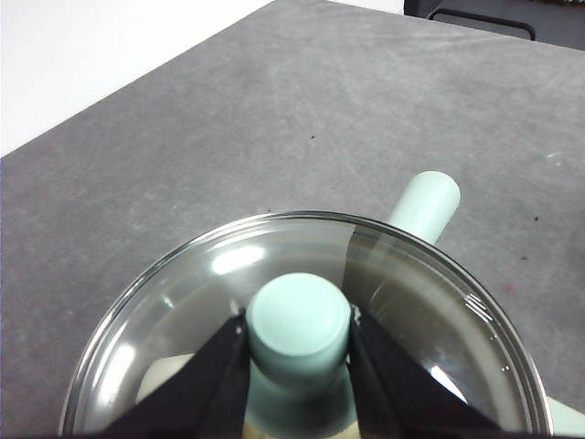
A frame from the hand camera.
The green knob @ (301, 323) sits 108 mm from the camera.
The spot at (358, 282) sits 188 mm from the camera.
The spot at (501, 372) sits 152 mm from the camera.
The spot at (167, 257) sits 179 mm from the camera.
The spot at (349, 43) sits 636 mm from the camera.
The spot at (374, 17) sits 695 mm from the camera.
